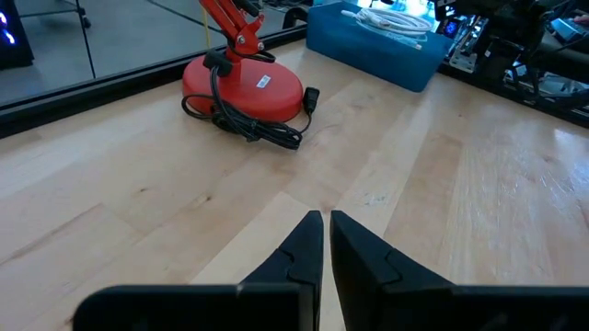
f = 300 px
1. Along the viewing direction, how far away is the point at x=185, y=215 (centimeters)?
22.7 cm.
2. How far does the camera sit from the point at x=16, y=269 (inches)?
6.9 in.
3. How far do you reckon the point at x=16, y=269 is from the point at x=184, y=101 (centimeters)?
20.6 cm.
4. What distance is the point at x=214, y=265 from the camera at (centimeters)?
20.2 cm.
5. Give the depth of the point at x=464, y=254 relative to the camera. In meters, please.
0.255 m.
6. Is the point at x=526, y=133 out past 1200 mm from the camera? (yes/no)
No.
